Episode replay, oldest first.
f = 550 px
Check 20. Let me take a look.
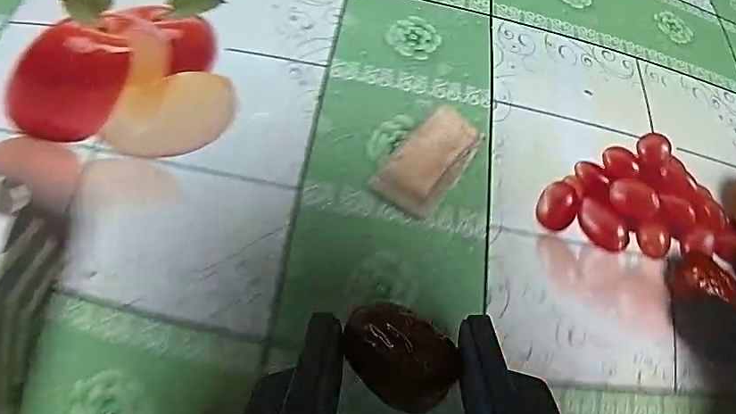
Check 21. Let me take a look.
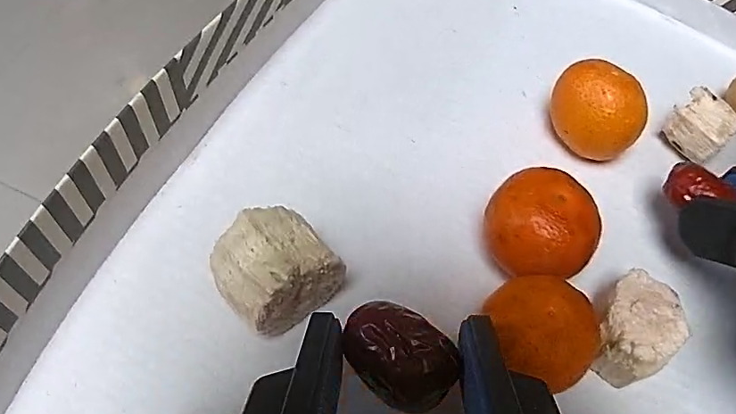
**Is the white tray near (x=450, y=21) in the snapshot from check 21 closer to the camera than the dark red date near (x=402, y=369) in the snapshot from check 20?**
no

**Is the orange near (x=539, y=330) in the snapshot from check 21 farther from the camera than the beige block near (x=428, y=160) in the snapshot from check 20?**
no

